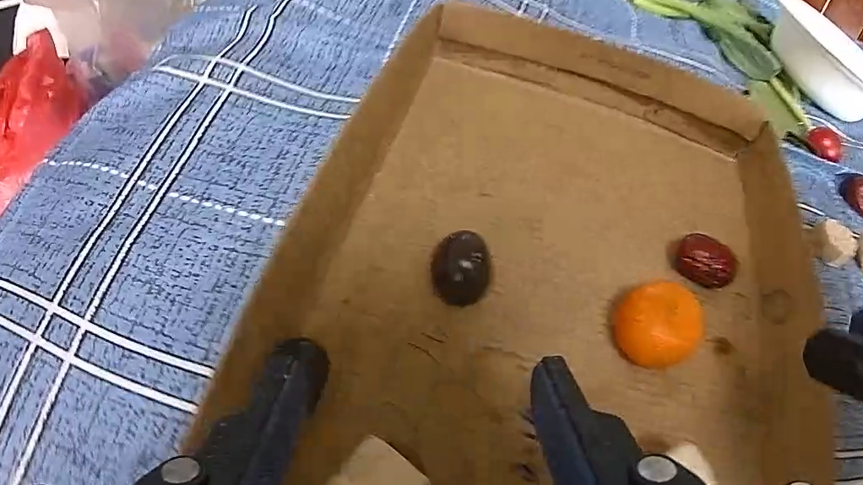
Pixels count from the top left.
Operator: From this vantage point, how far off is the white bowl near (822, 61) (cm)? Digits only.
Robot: 29.7
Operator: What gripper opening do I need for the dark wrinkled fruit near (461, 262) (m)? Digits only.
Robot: 0.021
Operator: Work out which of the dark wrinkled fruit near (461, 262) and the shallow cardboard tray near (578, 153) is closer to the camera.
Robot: dark wrinkled fruit
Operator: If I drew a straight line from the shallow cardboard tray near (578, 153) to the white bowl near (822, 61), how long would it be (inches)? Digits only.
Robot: 10.0
